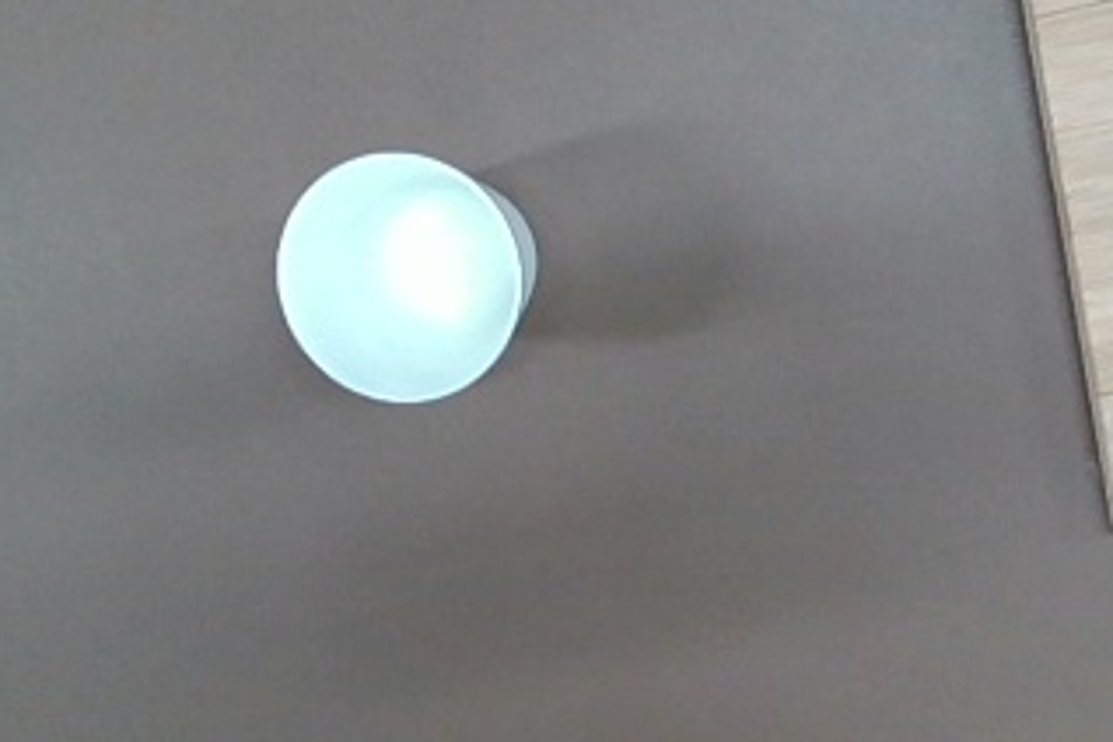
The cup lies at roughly 47.0cm from the camera.
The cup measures 7.6cm across.
